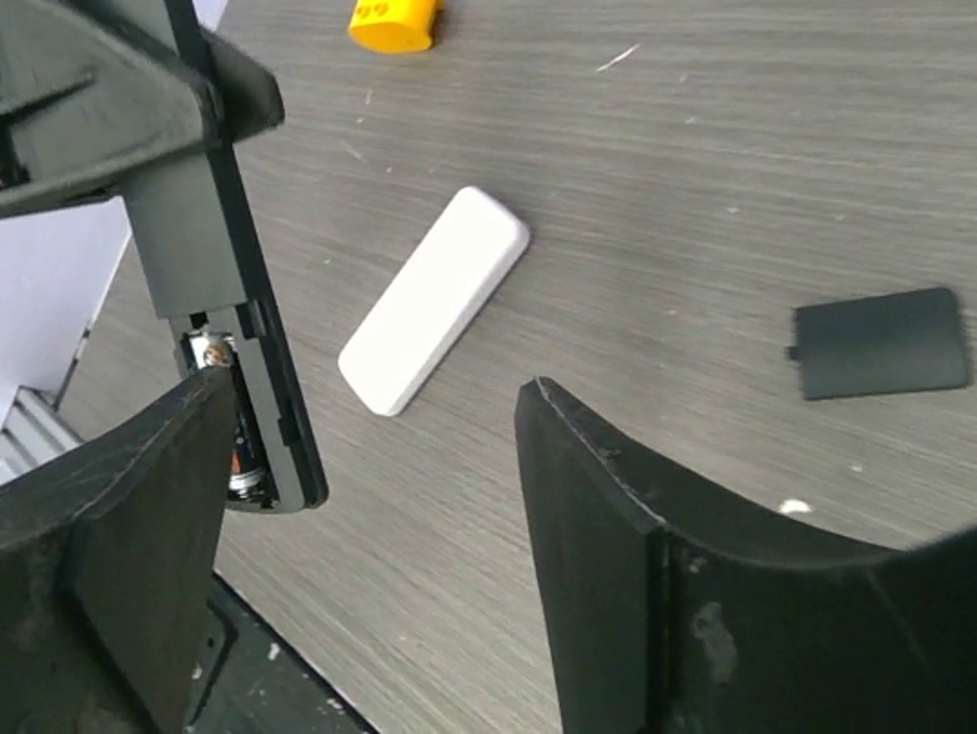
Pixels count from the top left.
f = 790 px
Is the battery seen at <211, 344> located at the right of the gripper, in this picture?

no

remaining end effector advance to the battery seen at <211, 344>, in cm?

3.5

